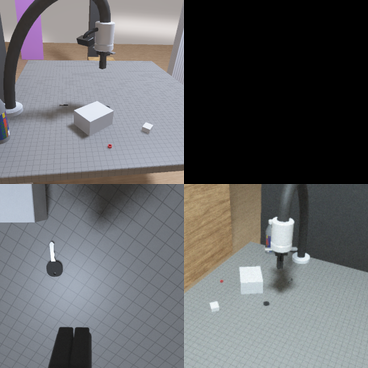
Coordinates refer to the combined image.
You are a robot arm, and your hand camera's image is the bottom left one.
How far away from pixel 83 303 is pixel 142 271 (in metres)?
0.100

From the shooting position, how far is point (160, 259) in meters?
0.280

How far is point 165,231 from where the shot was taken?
0.876ft

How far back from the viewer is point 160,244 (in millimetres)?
273

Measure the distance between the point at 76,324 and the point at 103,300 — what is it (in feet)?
0.198

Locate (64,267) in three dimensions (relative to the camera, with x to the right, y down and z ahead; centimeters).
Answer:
(-4.0, -1.3, 28.4)

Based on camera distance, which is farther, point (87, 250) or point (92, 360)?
point (92, 360)

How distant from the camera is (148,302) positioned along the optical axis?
0.991ft

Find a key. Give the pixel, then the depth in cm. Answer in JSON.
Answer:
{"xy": [53, 264], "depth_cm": 27.9}

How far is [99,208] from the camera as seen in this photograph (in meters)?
0.257

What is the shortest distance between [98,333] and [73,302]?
0.224ft

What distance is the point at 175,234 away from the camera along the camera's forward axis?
26.9 cm

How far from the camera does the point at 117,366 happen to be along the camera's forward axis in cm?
34.3

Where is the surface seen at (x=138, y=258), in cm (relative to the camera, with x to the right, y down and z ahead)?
(6.6, -2.5, 27.9)

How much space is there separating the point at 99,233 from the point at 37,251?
0.092m

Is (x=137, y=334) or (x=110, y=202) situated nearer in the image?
(x=110, y=202)

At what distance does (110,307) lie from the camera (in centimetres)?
30.5

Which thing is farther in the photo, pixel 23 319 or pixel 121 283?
pixel 23 319
